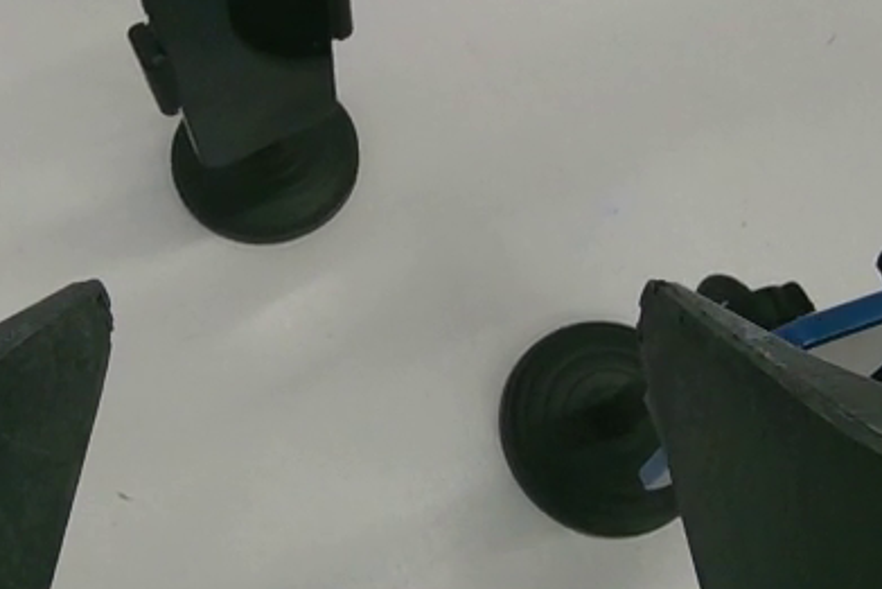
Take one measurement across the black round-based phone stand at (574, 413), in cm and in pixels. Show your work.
Real size ≈ 10.6 cm
Edge pixels: (556, 331), (603, 536)
Apparent size = √((603 − 556)² + (536 − 331)²) = 210 px
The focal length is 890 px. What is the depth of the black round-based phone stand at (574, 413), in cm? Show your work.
Distance = focal length × real size / apparent size = 890 × 10.6 / 210 = 44.9 cm
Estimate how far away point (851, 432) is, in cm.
8.3
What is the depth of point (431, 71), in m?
0.571
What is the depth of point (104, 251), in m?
0.508
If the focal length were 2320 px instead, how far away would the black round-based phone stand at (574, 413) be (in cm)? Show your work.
Distance = focal length × real size / apparent size = 2320 × 10.6 / 210 = 117.1 cm
